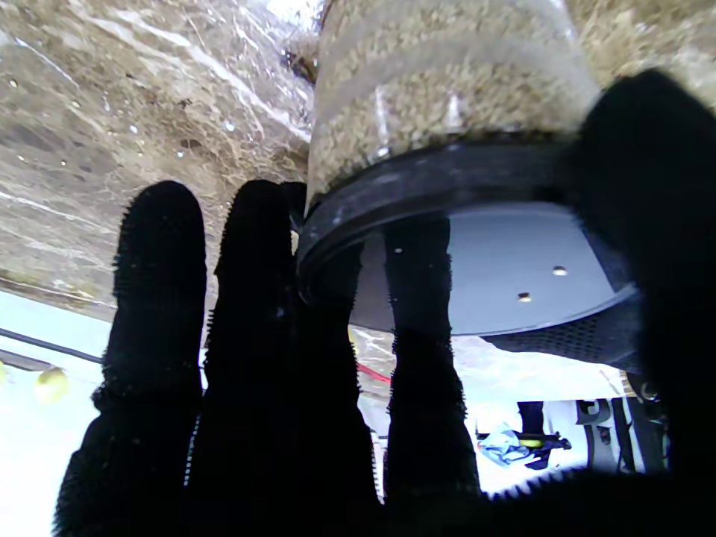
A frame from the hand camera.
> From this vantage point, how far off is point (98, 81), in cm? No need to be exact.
16 cm
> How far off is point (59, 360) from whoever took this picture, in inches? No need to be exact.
20 in
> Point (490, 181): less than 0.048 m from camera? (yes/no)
no
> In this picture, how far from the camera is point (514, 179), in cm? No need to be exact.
8 cm
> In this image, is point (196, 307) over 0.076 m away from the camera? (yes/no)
yes
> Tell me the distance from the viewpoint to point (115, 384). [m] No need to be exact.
0.09 m
